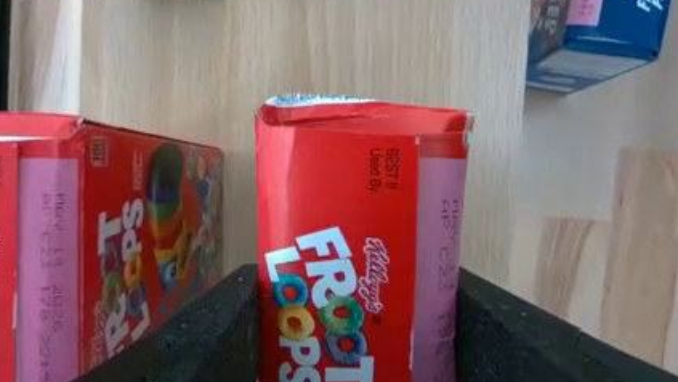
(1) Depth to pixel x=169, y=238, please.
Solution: 16.2 cm
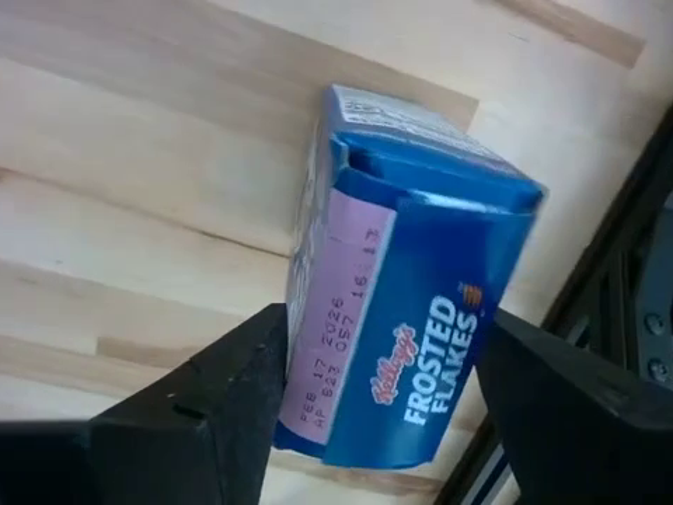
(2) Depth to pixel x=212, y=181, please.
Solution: 20.8 cm
